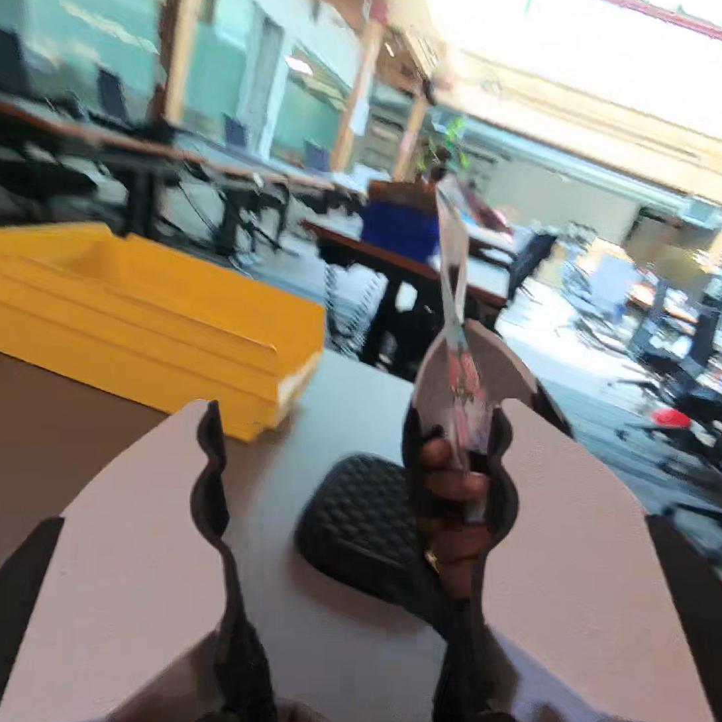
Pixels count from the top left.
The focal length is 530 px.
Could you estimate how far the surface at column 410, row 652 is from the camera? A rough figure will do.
31 cm
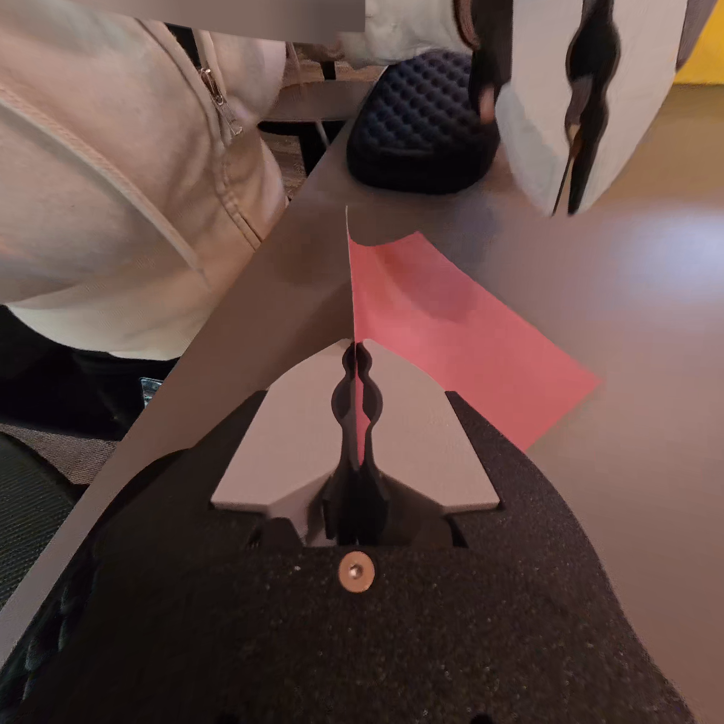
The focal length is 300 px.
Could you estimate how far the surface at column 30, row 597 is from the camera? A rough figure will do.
16 cm
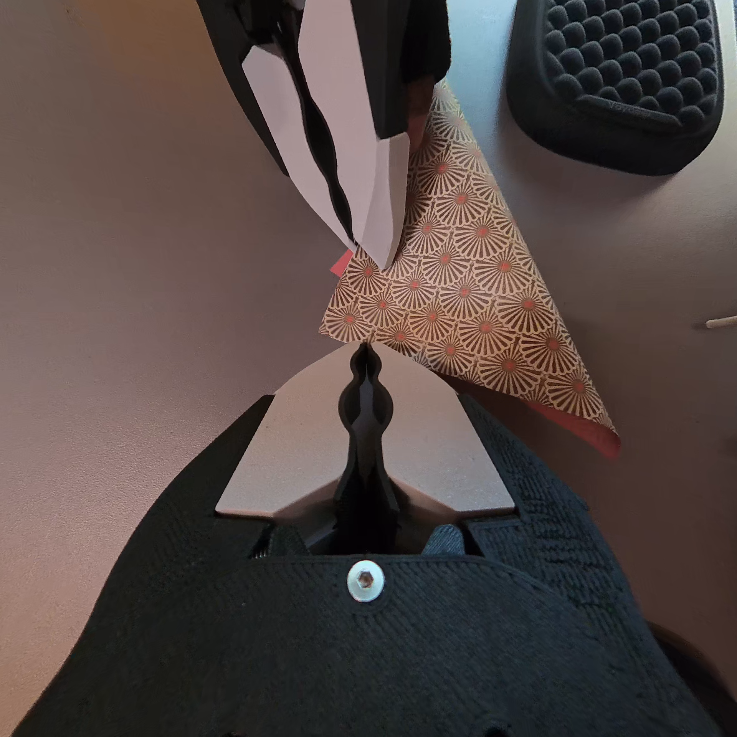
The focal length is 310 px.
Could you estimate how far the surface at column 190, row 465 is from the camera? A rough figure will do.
7 cm
